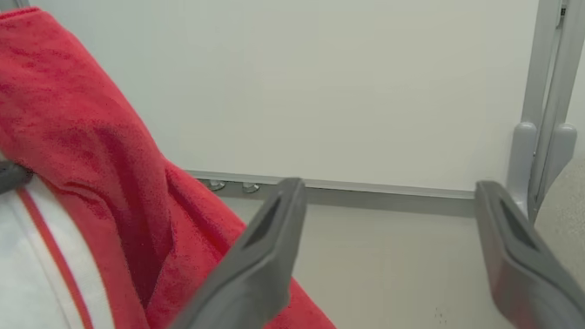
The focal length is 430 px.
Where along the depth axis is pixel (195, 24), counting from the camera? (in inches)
Roughly 32.6 in.

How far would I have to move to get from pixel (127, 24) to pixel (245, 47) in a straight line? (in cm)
Looks like 23.9 cm.

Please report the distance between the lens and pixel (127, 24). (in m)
Estimated at 0.877 m.

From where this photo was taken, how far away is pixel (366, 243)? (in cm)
That's 83.2 cm.

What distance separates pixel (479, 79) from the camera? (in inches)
The camera is 27.3 in from pixel (479, 79).

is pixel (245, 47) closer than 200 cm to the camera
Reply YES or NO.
YES

